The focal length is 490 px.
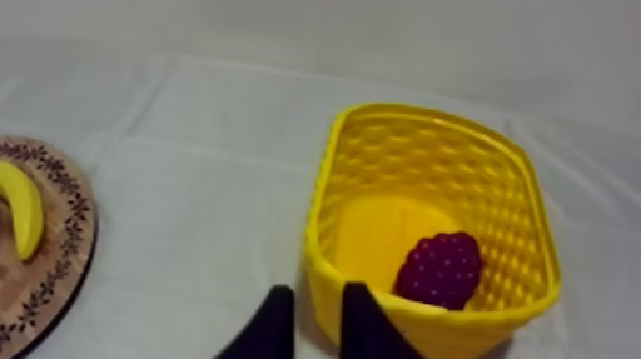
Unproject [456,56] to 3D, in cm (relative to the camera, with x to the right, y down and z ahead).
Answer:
(18.0, -16.4, 61.7)

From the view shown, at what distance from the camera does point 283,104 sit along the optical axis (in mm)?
585

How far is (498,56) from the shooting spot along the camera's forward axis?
2.002 ft

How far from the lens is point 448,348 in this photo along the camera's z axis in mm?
299

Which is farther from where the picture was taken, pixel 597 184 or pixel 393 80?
pixel 393 80

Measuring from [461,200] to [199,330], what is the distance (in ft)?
0.889

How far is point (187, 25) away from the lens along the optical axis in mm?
624

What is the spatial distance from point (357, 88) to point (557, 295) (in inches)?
16.25

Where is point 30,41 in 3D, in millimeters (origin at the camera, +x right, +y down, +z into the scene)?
(-450, -215, 637)

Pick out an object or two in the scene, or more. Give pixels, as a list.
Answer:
- yellow lattice-walled plastic basket (333, 190)

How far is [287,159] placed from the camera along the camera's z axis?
513mm

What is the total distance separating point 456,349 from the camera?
30.2 centimetres

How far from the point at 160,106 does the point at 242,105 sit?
0.099m

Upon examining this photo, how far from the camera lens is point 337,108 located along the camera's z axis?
594mm

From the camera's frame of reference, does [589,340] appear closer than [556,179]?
Yes

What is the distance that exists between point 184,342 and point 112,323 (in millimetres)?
62

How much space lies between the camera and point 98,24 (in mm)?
626

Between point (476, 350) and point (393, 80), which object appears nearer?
point (476, 350)
